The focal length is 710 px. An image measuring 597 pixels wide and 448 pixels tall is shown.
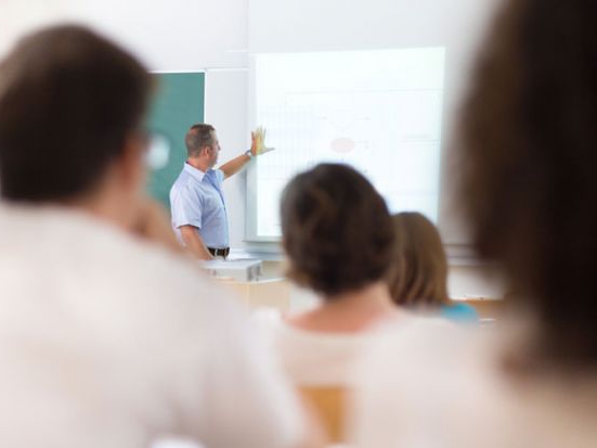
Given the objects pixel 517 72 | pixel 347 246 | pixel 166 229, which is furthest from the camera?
pixel 347 246

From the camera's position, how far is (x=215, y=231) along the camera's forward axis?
4.99 meters

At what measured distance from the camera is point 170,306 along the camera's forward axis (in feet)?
2.65

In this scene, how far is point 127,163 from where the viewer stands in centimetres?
92

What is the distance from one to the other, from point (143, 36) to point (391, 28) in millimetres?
1914

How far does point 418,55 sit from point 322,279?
344cm

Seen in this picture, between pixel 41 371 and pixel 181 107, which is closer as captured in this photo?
pixel 41 371

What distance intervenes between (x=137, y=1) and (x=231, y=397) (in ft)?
16.7

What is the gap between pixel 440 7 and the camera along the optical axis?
185 inches

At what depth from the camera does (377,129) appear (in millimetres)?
4881

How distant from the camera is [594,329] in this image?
58 centimetres

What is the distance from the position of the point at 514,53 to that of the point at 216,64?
477 centimetres

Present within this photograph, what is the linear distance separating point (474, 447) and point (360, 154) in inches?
172

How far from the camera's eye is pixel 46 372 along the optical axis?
83 cm

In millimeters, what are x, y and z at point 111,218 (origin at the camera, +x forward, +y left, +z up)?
(923, 244, 7)

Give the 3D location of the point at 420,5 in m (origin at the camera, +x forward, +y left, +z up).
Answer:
(4.73, -0.81, 1.45)

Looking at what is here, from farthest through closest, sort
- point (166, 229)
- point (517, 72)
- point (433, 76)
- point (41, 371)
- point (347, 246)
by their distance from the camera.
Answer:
point (433, 76), point (347, 246), point (166, 229), point (41, 371), point (517, 72)

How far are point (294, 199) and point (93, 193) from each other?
2.76 feet

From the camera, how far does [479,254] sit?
2.07 feet

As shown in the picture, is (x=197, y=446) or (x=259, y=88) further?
(x=259, y=88)

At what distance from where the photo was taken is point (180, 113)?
5.27 meters

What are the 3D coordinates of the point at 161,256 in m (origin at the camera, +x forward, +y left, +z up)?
(0.85, 0.16, -0.04)

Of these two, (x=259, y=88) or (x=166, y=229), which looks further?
(x=259, y=88)
